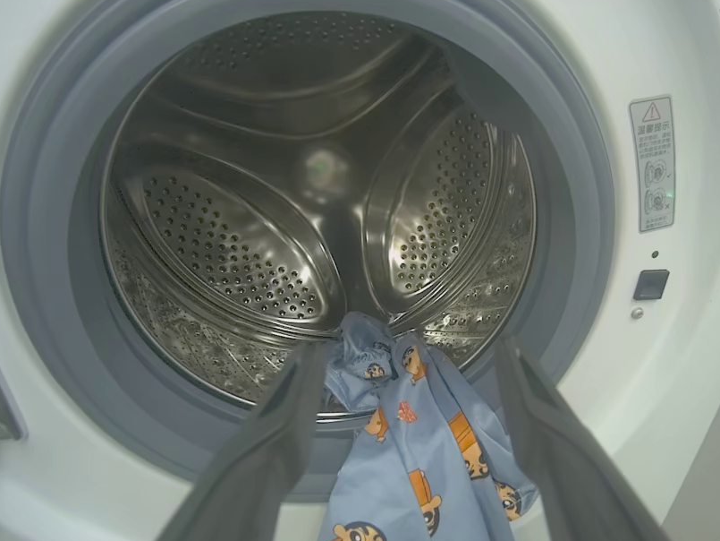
Operator: Tell me the distance between the camera and the clothes at pixel x=405, y=488.
Robot: 29.1 centimeters
Operator: Depth check: which is nearer the camera, point x=91, y=419 or point x=568, y=65?
Robot: Point x=568, y=65
Operator: I want to know how far point x=699, y=87 is from the camera.
Robot: 22.4 centimeters
Operator: Is the distance from the camera to point x=213, y=495 greater than the distance to point x=638, y=405?
Robot: No
Operator: please estimate depth for point x=387, y=259
Robot: 64.2 centimeters
Operator: How far is the clothes at pixel x=405, y=488 from point x=213, y=495?
Robot: 25.6 centimeters
